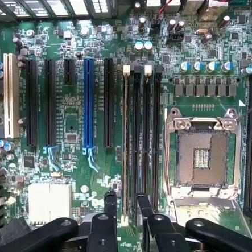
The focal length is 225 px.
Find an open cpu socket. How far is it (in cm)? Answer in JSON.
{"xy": [204, 159], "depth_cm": 22.8}
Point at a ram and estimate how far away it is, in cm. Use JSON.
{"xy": [124, 145], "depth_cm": 23.2}
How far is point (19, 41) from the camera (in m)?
0.23
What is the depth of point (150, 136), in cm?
22.9
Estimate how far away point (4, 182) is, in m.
0.25
